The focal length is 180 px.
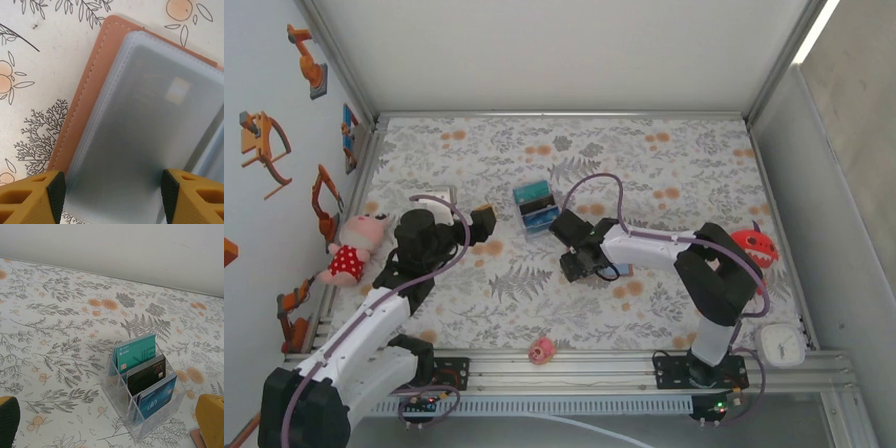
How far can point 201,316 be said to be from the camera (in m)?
0.591

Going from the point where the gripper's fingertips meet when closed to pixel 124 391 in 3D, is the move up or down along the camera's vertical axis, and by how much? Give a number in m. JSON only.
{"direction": "down", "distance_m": 0.043}

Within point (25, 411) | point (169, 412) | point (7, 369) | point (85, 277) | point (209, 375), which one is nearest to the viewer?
point (25, 411)

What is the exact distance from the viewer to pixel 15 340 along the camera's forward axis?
30.0 centimetres

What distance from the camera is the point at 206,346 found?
0.488 meters

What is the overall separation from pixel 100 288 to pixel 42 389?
0.317m

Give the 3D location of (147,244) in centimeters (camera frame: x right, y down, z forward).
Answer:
(10.8, -28.2, 56.9)

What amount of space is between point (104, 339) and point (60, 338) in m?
0.089

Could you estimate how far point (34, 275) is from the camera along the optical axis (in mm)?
432

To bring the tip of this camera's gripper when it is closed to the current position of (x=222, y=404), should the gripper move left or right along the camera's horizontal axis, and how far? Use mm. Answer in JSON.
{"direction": "right", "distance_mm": 49}

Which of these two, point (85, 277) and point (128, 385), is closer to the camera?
point (128, 385)

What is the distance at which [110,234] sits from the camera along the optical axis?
51.7 cm

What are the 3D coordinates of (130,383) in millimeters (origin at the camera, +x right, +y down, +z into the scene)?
(25, 68, 261)

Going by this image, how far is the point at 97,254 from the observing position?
55.3cm

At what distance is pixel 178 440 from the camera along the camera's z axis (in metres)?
0.289

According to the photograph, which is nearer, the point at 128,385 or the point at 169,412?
the point at 128,385

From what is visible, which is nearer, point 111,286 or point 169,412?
point 169,412

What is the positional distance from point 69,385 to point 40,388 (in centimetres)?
4.4

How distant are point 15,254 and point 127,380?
1.546 feet

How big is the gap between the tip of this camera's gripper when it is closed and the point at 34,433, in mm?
184

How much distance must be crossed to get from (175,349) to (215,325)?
0.242 metres

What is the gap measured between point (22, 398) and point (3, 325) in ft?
0.463

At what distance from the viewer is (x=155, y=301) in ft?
1.805

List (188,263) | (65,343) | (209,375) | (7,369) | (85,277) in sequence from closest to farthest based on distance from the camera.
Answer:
(7,369)
(65,343)
(209,375)
(85,277)
(188,263)

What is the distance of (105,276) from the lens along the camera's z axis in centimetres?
54.7

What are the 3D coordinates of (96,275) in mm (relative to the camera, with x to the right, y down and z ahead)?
(-46, -177, 532)

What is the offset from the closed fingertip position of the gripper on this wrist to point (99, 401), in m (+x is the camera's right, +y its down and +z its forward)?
(-0.016, 0.067, 0.191)
